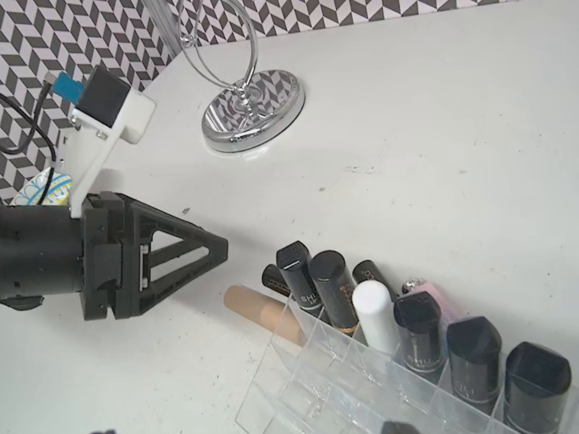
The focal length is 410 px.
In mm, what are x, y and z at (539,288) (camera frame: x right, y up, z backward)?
(161, -43, -301)

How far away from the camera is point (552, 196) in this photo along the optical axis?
13.61 inches

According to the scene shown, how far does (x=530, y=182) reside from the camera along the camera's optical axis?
1.178ft

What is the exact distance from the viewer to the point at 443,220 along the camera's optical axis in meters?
0.36

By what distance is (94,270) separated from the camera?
244mm

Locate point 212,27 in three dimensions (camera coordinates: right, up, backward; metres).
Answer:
(-0.149, 0.342, -0.766)

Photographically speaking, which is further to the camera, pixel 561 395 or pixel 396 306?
pixel 396 306

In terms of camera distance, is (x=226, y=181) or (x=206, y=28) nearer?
(x=226, y=181)

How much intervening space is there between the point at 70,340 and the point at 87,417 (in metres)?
0.09

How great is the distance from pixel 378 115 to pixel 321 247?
0.18 m

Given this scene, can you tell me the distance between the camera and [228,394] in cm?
30.5

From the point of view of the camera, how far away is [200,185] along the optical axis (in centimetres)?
48.9

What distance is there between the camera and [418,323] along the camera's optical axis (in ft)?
0.68

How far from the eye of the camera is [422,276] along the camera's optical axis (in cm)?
32.8

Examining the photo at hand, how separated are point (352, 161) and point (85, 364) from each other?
0.32 m

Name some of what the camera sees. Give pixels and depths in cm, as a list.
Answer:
- organizer (336,433): 27.0 cm

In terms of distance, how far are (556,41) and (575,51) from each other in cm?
2.6

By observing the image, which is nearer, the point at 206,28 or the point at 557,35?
the point at 557,35
